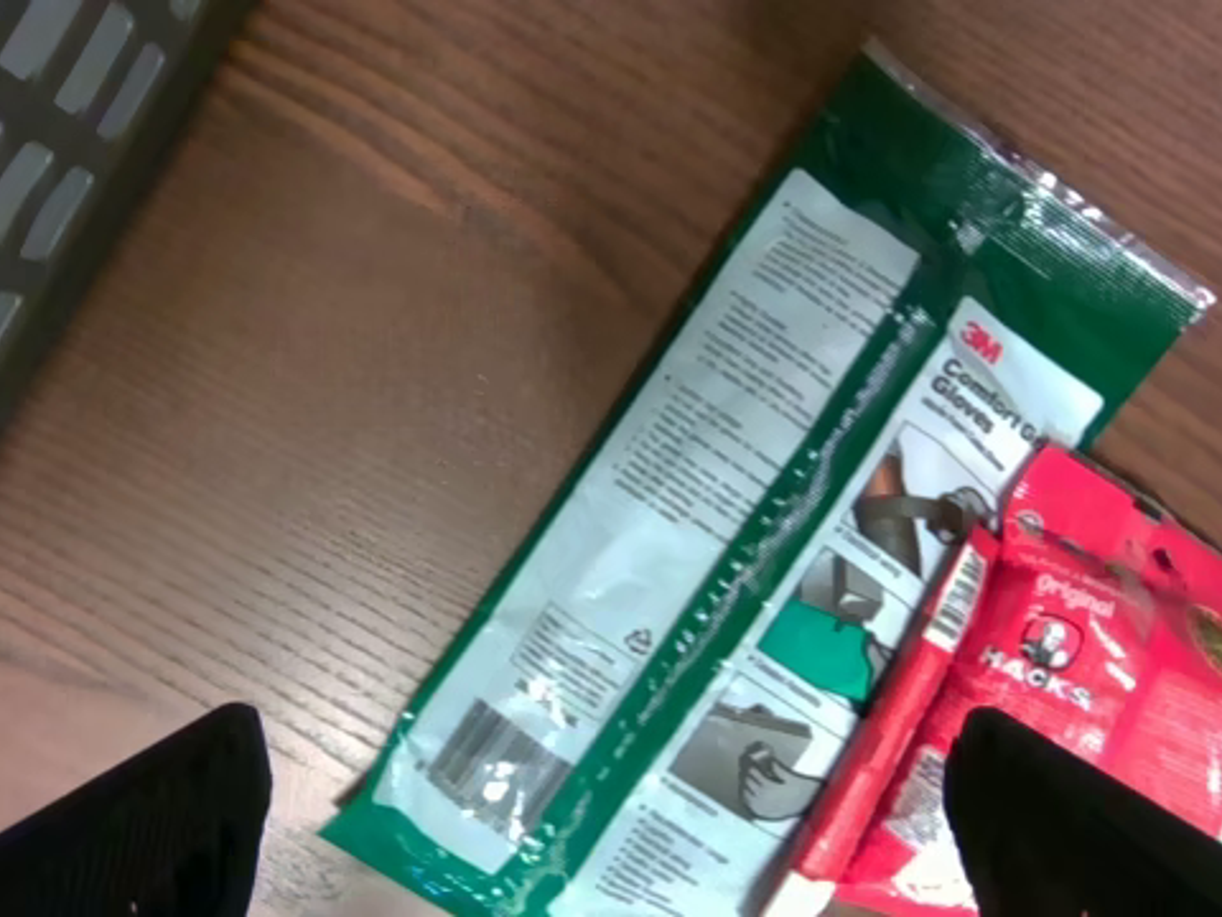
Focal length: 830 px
Q1. Direction check: does moving the white barcode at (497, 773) to the red snack packet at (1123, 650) mean going left or right in the image?
A1. right

Q2. Is the gripper opening of 0.09 m wide enough to fit around the white barcode? Yes or no?
A2. yes

